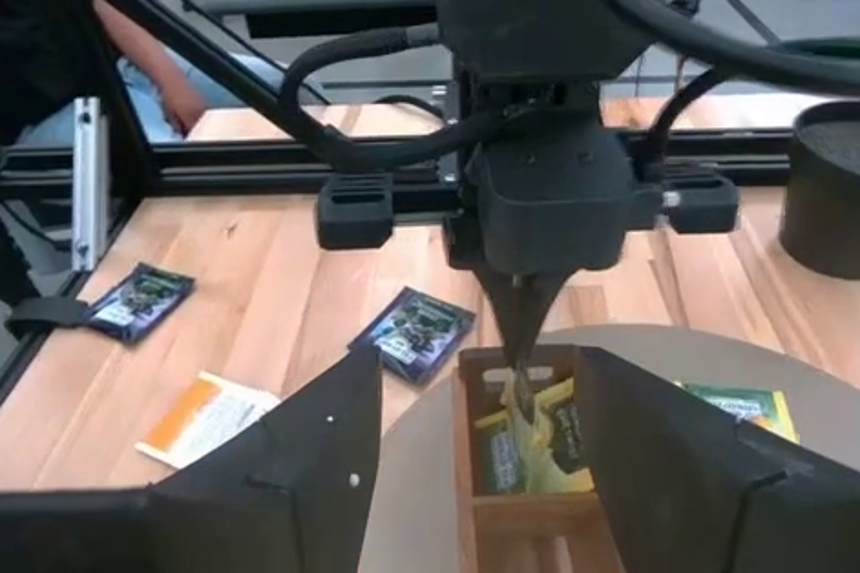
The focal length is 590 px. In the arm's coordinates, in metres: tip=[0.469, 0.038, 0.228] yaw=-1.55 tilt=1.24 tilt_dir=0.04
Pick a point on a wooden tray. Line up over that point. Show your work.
Wooden tray: pixel (534, 537)
Spot straight below the gripper: below the picture
Gap right in the picture ≈ 0.032 m
Gap up in the picture ≈ 0.079 m
Picture right, in the arm's axes = (cos(yaw), sin(yaw)) = (cos(-1.55), sin(-1.55)) = (0.021, -1.000)
Picture up, in the arm's axes = (-sin(yaw), cos(yaw)) = (1.000, 0.021)
Move = gap right · picture right + gap up · picture up = 0.032 · (0.021, -1.000) + 0.079 · (1.000, 0.021) = (0.080, -0.030) m
New position = tip + move = (0.469, 0.038) + (0.080, -0.030) = (0.549, 0.008) m
Length of the move = √(0.080² + (-0.030)²) = 0.085 m
Lined up already (within 0.02 m)? 0.085 ≥ 0.02, so no
